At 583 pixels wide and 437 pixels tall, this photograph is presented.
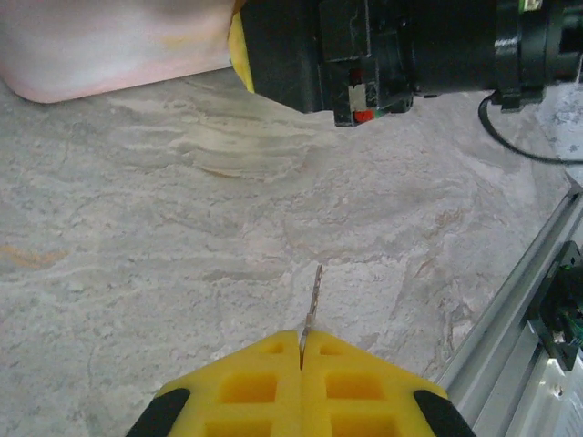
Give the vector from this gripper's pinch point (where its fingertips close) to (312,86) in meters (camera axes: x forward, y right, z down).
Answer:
(0.030, 0.006, -0.080)

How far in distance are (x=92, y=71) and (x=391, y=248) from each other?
211mm

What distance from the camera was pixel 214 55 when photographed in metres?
0.168

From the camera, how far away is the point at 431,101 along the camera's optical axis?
37.7 cm

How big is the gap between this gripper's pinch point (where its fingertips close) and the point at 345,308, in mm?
130

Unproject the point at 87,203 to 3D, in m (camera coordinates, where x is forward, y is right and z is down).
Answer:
(0.153, -0.087, -0.007)

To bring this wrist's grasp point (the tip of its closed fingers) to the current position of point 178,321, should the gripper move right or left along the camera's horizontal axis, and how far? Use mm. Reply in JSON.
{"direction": "left", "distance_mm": 51}

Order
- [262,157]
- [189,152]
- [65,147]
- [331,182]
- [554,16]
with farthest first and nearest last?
1. [331,182]
2. [262,157]
3. [189,152]
4. [65,147]
5. [554,16]

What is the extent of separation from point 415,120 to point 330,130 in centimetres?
12.6

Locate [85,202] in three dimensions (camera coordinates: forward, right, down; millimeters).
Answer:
(152, -88, -7)

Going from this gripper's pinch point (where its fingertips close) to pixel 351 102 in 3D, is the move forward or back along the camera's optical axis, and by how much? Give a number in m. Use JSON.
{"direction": "forward", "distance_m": 0.029}

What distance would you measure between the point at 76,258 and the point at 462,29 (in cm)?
16.2

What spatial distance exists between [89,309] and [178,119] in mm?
105

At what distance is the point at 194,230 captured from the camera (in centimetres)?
17.7

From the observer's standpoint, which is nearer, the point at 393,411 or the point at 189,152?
the point at 393,411

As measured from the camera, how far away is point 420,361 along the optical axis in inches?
9.48

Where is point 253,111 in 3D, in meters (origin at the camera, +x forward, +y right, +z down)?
(0.226, -0.023, -0.068)

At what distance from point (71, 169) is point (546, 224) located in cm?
52.6

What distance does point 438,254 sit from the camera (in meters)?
0.294

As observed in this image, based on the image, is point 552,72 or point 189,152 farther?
point 189,152

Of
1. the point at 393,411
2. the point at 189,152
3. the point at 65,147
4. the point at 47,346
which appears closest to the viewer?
the point at 393,411

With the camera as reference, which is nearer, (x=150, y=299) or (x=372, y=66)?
(x=372, y=66)

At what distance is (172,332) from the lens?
15.6cm

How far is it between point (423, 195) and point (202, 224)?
0.679ft

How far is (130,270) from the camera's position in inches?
6.06

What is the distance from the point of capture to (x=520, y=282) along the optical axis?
365 millimetres

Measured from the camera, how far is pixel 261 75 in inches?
5.16
